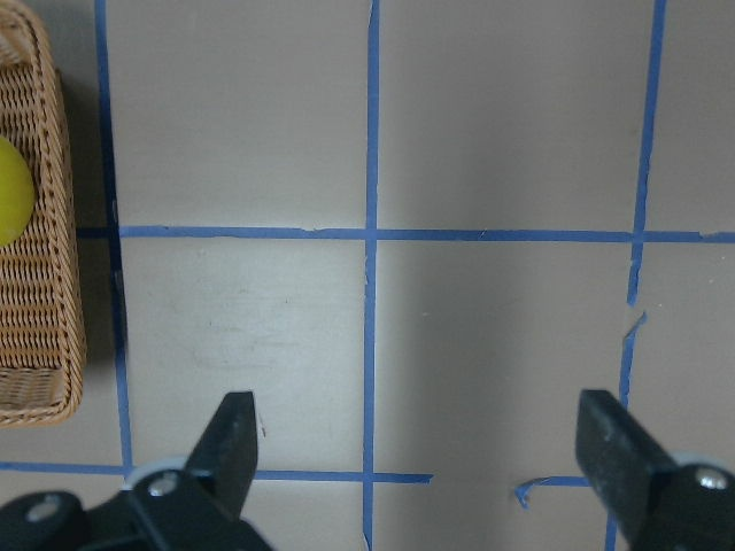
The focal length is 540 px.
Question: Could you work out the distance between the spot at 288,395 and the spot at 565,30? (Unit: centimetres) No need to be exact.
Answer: approximately 41 cm

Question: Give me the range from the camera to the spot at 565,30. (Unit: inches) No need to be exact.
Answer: approximately 18 in

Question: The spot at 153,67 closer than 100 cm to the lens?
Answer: yes

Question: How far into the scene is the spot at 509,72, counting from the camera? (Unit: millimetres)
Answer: approximately 464 mm

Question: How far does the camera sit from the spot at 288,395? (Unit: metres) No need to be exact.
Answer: approximately 0.52 m

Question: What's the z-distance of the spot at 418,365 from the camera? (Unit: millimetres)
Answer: approximately 509 mm

